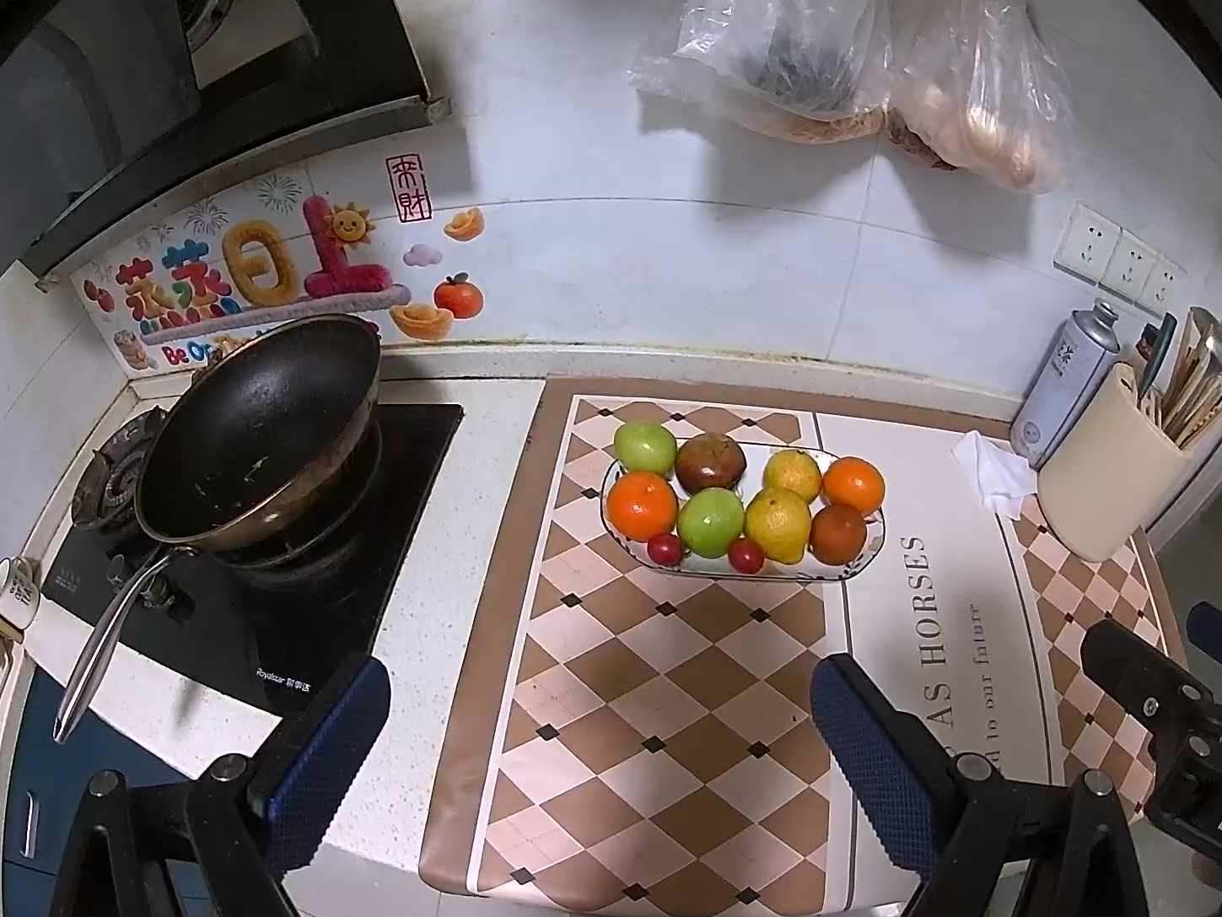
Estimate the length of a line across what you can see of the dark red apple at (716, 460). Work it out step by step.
Actual size ≈ 6.6 cm
Edge pixels: (675, 468), (744, 456)
Size in pixels = √((744 - 675)² + (468 - 456)²) = 70 px
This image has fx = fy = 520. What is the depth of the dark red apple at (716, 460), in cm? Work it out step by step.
Distance from the camera = focal length × actual size / size in pixels = 520 × 6.6 / 70 = 49.0 cm
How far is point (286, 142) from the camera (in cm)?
31.8
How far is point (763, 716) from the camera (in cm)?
37.6
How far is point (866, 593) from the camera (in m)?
0.434
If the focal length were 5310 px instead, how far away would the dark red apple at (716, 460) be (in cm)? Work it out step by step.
Distance from the camera = focal length × actual size / size in pixels = 5310 × 6.6 / 70 = 500.7 cm
